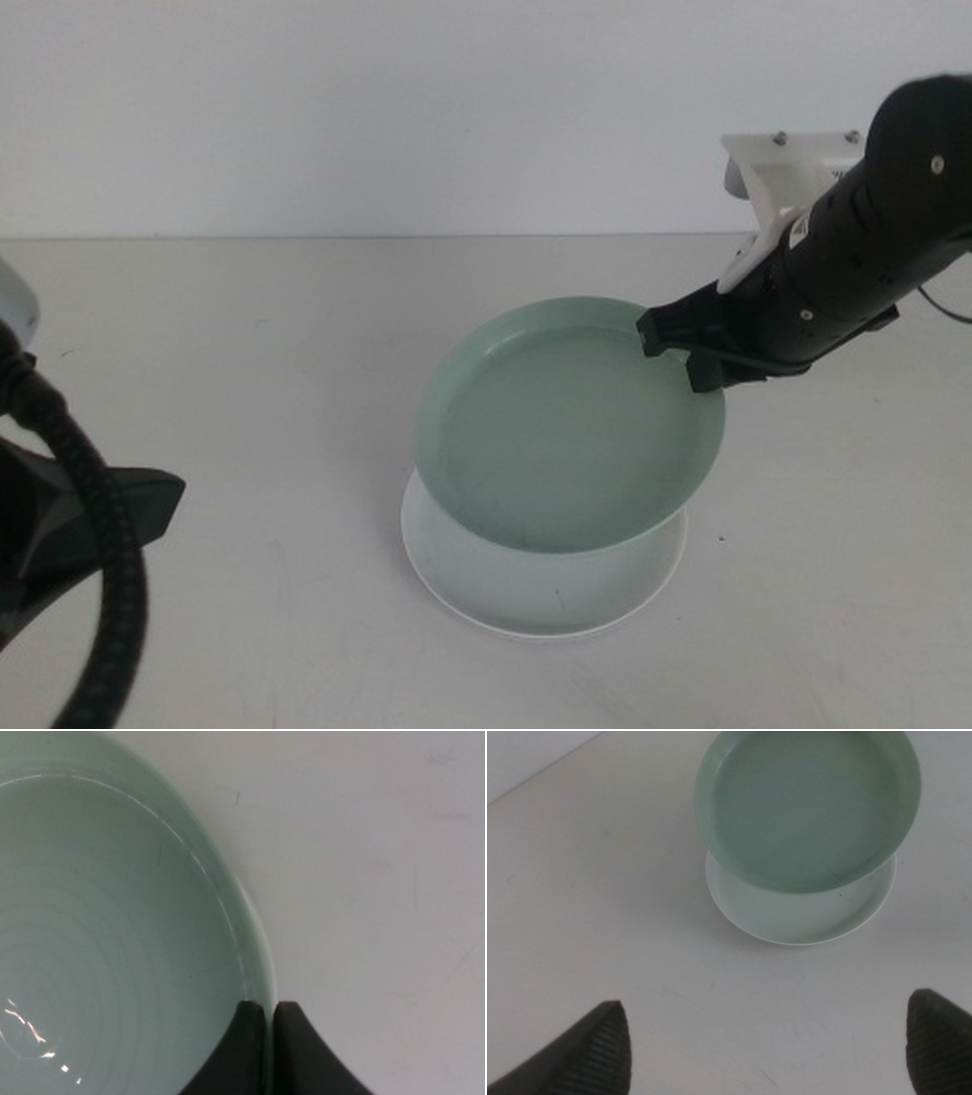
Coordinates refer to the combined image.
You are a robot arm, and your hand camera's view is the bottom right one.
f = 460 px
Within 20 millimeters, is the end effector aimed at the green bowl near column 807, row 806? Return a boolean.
false
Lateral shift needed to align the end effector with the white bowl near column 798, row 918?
From here, 37 millimeters right.
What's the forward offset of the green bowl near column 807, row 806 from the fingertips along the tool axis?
315 millimeters or so.
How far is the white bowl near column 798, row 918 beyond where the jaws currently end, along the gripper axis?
312 millimeters along the approach axis.
